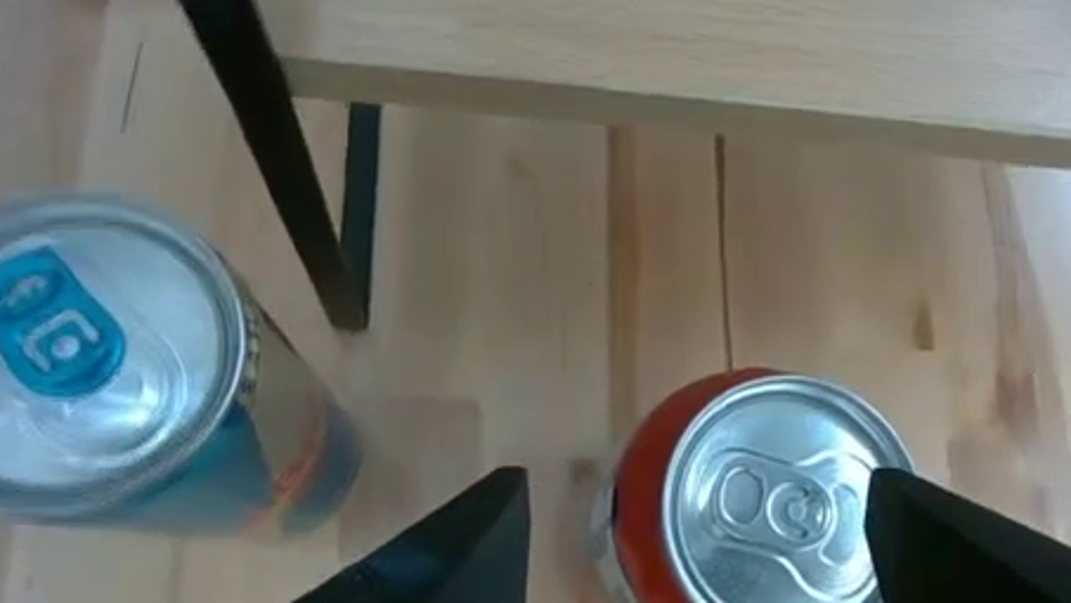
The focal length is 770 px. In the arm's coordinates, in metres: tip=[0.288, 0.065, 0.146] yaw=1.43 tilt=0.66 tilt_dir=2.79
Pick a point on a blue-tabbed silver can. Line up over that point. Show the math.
Blue-tabbed silver can: pixel (72, 372)
Where the gripper would land: (669, 528)
Offset right in the picture ≈ -0.098 m
Offset up in the picture ≈ 0.021 m
Picture right, in the arm's axes = (cos(yaw), sin(yaw)) = (cos(1.43), sin(1.43)) = (0.140, 0.990)
Picture up, in the arm's axes = (-sin(yaw), cos(yaw)) = (-0.990, 0.140)
Move = offset right * picture right + offset up * picture up = -0.098 * (0.140, 0.990) + 0.021 * (-0.990, 0.140) = (-0.035, -0.094) m
New position = tip + move = (0.288, 0.065) + (-0.035, -0.094) = (0.253, -0.029) m
Distance to move = sqrt((-0.035)^2 + (-0.094)^2) = 0.100 m
Lined up to begin with (within 0.02 m)? 0.100 >= 0.02, so no
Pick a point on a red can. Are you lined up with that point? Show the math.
Red can: pixel (762, 549)
Where the gripper would land: (669, 528)
Offset right in the picture ≈ 0.019 m
Offset up in the picture ≈ -0.003 m
Picture right, in the arm's axes = (cos(yaw), sin(yaw)) = (cos(1.43), sin(1.43)) = (0.140, 0.990)
Picture up, in the arm's axes = (-sin(yaw), cos(yaw)) = (-0.990, 0.140)
Move = offset right * picture right + offset up * picture up = 0.019 * (0.140, 0.990) + (-0.003) * (-0.990, 0.140) = (0.006, 0.018) m
New position = tip + move = (0.288, 0.065) + (0.006, 0.018) = (0.294, 0.083) m
Distance to move = sqrt(0.006^2 + 0.018^2) = 0.019 m
Lined up (within 0.02 m)? 0.019 < 0.02, so yes
